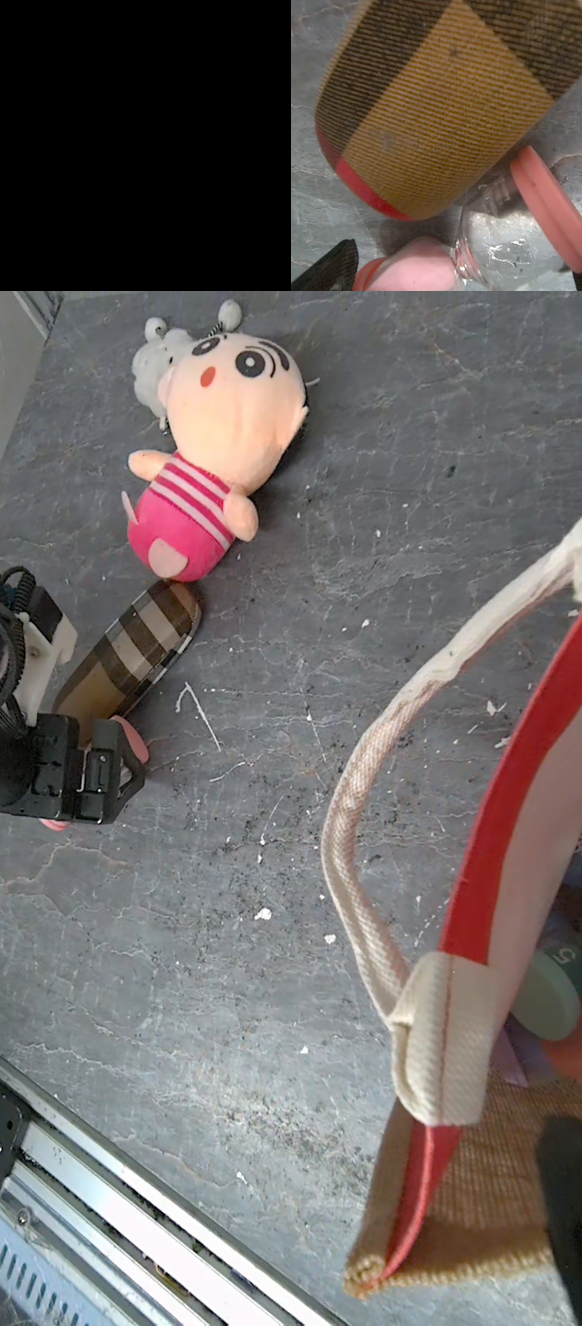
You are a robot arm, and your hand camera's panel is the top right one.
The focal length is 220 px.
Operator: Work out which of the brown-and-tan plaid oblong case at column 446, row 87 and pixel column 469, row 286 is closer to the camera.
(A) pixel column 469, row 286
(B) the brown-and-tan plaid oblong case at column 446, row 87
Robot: B
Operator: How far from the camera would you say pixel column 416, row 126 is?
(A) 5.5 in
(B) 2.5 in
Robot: B
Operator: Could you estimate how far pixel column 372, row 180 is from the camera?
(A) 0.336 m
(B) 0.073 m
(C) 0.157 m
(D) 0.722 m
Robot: B
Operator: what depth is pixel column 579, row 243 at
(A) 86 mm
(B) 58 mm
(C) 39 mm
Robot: B
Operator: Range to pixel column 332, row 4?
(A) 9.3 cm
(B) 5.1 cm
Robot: A
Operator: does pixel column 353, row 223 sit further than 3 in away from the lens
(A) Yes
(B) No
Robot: A
